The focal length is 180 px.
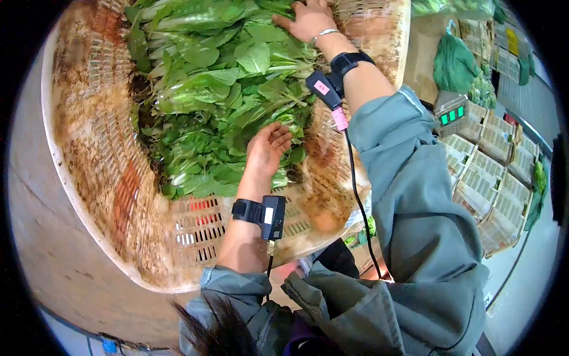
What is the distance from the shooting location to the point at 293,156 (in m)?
0.512

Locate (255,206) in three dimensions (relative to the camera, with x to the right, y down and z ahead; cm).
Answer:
(-5.2, 4.5, 29.1)

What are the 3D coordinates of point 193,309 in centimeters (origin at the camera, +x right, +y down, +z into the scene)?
(-13.1, 18.2, 18.0)

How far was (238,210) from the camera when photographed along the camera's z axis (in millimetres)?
292

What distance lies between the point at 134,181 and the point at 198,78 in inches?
9.18

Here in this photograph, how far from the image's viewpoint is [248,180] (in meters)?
0.309

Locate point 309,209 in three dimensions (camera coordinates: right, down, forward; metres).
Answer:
(0.055, 0.078, 0.458)

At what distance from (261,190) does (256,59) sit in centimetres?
23.6

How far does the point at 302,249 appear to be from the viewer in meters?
0.369

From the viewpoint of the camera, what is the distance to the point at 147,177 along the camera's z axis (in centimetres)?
33.6

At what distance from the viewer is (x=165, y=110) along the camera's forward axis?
0.302 metres

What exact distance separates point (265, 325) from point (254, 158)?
0.862ft

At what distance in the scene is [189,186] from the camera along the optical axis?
1.433 feet

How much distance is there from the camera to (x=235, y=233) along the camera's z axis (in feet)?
0.908

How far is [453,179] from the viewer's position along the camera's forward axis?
33.85 inches
